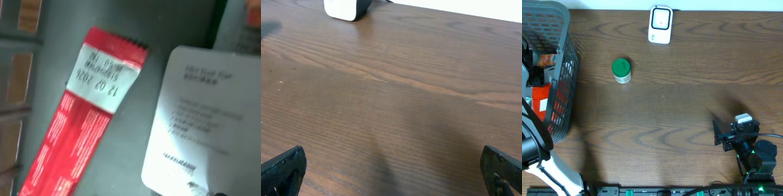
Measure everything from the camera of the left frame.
* **estimated depth of the spot at pixel (242, 166):** 9.6 cm.
* **the spot at pixel (151, 70) distance from lens:** 13.3 cm.
* **the spot at pixel (44, 67) observed depth:** 15.2 cm.
* **closer one (the spot at pixel (254, 66), the spot at pixel (155, 23)):** The spot at pixel (254, 66).
* **the spot at pixel (166, 104) depth value:** 11.7 cm.
* **depth to the spot at pixel (234, 33):** 11.1 cm.
